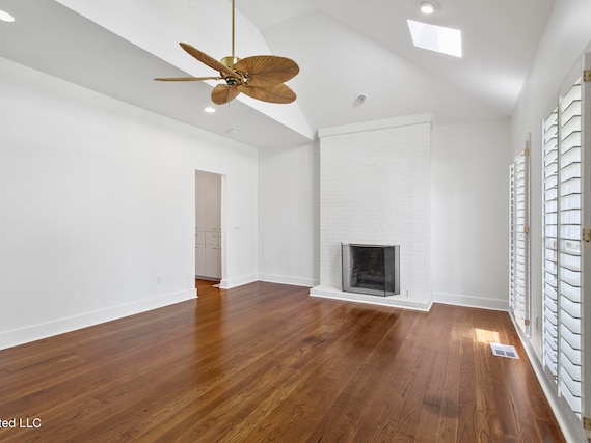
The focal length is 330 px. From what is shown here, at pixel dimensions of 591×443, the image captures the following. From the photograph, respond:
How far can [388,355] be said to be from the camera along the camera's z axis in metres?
3.24

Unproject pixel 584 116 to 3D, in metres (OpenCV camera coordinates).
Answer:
(1.43, -0.52, 1.71)

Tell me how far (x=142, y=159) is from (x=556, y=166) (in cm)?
458

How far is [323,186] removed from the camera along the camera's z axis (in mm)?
6106

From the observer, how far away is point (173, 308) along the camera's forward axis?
4777 millimetres

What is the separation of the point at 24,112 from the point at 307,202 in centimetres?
454

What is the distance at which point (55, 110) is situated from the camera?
3.60 meters

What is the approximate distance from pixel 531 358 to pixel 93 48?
492 cm

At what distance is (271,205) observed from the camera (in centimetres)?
698

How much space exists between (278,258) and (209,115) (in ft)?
10.6

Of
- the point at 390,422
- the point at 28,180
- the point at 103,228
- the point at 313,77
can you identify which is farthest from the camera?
the point at 313,77

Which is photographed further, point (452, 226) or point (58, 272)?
point (452, 226)

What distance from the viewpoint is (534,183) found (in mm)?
3070

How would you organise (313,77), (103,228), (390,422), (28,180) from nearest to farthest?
(390,422)
(28,180)
(103,228)
(313,77)

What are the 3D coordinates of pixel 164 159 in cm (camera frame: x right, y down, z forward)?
(-200, -95, 495)

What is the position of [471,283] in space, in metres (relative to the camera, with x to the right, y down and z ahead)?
(2.71, 0.96, 5.24)

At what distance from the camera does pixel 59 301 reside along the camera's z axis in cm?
363

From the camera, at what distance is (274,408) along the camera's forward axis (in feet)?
7.50

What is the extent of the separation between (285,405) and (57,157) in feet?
11.7

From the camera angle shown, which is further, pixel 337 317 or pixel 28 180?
pixel 337 317

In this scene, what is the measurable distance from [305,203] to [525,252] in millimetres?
3876

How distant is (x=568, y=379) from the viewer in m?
2.03

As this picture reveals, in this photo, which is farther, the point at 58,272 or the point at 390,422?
the point at 58,272
